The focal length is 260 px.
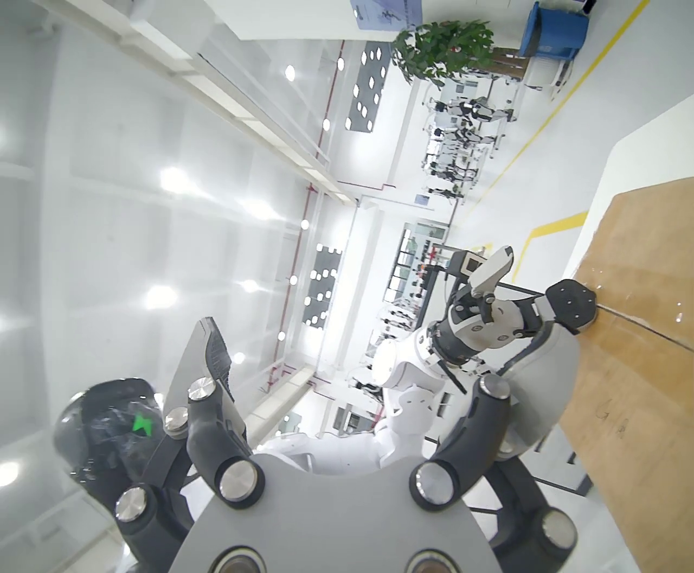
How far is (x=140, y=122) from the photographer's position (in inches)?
130.47

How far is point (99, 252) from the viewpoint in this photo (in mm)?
3298

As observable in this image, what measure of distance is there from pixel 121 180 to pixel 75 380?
271.7cm

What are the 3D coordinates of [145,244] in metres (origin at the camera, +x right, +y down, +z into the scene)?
(-2.947, -0.582, 3.741)

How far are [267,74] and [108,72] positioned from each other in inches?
96.58

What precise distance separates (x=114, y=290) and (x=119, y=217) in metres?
0.988

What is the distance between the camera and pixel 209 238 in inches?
180.78

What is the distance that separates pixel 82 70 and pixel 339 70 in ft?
16.579

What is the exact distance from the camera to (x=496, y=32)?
231.3 centimetres

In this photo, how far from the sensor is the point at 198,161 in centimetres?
411.2

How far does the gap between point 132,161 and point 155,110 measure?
2.601 ft

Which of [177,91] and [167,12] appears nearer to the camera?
[167,12]

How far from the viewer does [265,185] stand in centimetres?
544.2

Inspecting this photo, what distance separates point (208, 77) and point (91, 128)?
61.30 inches

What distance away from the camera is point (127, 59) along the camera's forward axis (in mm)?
2988

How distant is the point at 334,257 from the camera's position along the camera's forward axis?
7242 millimetres

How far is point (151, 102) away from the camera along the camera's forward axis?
132.17 inches

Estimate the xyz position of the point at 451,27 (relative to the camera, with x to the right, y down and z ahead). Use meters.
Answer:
(0.944, -2.375, 2.297)

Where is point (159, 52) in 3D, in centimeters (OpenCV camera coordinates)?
(-236.8, -290.3, 304.1)

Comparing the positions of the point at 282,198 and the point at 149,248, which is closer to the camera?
the point at 149,248

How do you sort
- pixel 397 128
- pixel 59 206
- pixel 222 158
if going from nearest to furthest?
1. pixel 59 206
2. pixel 222 158
3. pixel 397 128

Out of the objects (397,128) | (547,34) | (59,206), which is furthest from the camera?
(397,128)

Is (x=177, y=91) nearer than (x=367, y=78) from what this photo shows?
Yes
